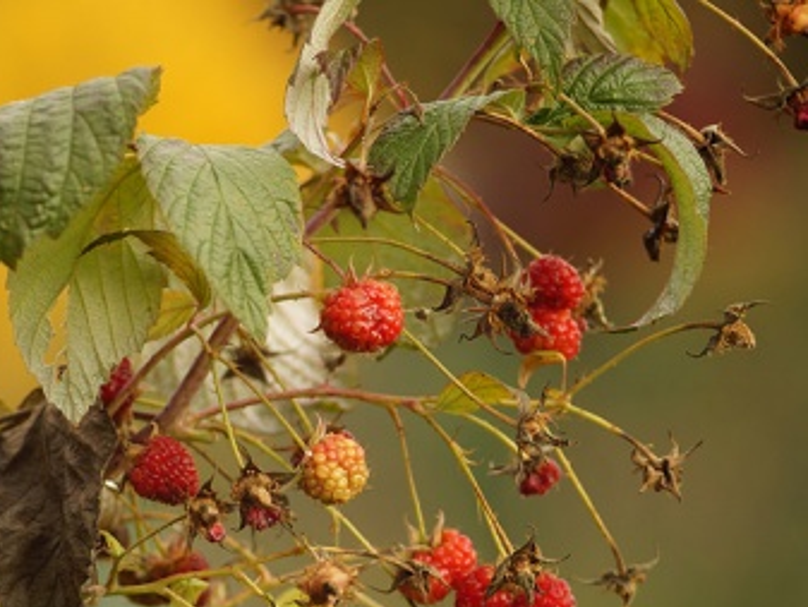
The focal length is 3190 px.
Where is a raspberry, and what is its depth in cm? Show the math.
Pixel: (363, 315)
Edge pixels: (322, 320), (404, 310)
Size in the image = √((404 - 322)² + (320 - 310)²) = 83 px
Real size ≈ 1.6 cm
Distance = focal length × real size / size in the image = 3190 × 1.6 / 83 = 61.5 cm
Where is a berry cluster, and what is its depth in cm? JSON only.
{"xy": [490, 591], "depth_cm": 63.6}
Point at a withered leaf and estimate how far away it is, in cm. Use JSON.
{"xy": [46, 519], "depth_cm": 61.1}
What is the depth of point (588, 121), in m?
0.614
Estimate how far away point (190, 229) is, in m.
0.584
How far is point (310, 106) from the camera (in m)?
0.614
